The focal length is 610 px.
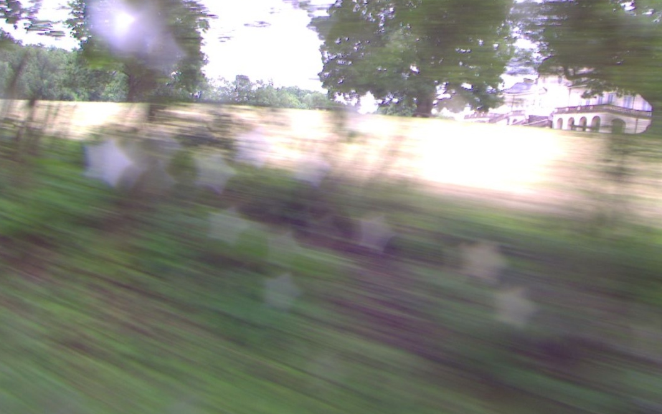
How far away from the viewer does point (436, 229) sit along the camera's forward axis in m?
7.35

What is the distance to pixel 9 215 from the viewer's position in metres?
6.40

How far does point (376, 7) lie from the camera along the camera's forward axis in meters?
6.22

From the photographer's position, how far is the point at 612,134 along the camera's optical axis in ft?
11.6

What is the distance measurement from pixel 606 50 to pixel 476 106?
2363 mm

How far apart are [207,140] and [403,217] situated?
2.55 m

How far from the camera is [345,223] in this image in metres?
7.25

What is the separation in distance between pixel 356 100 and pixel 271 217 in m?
1.72

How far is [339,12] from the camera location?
1017cm

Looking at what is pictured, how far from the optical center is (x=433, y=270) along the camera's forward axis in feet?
18.4

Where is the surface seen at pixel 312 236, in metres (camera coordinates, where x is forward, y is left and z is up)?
(6.91, 0.18, -0.31)

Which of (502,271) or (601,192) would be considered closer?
(601,192)

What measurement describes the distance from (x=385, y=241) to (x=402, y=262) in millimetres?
464

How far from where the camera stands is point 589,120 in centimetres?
362

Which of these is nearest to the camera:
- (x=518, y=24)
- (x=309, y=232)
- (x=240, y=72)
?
(x=518, y=24)

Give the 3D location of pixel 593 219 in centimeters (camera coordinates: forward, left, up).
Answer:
(359, -159, -7)

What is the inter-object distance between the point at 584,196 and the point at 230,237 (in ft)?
10.5

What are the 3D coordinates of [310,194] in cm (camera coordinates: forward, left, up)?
(724, 22, 14)

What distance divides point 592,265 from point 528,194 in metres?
7.29

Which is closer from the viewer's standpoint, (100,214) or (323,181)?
(100,214)

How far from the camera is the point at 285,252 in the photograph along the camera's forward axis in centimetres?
553

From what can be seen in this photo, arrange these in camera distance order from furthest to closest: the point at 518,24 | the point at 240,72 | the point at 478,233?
1. the point at 240,72
2. the point at 478,233
3. the point at 518,24

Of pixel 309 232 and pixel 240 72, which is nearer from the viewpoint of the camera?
pixel 309 232
